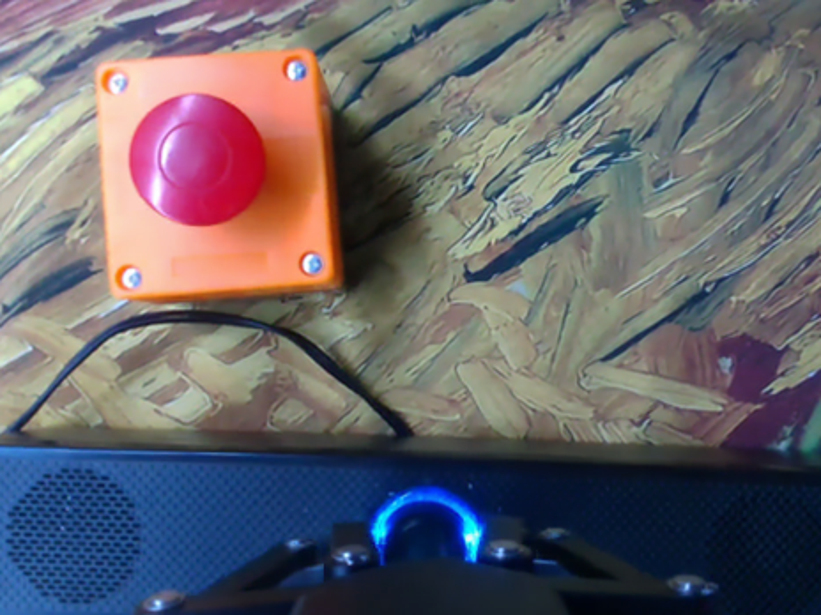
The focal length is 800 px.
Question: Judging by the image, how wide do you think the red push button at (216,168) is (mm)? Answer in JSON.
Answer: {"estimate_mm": 39}

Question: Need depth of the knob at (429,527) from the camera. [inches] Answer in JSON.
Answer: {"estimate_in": 10.3}

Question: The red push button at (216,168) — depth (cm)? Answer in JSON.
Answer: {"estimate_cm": 23.8}

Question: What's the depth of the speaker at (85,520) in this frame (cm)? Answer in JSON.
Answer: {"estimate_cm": 26.5}

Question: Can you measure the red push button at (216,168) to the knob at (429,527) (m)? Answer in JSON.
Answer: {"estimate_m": 0.132}

